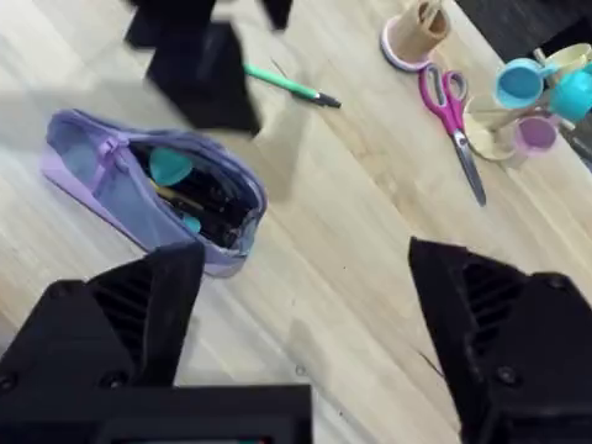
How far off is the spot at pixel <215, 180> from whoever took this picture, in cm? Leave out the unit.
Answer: 46.3
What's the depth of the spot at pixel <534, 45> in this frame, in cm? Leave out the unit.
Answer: 199.2
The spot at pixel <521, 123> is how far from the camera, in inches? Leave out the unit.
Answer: 23.4
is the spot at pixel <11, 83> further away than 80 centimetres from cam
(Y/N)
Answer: N.
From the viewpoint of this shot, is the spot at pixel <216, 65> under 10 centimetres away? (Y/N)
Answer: N.
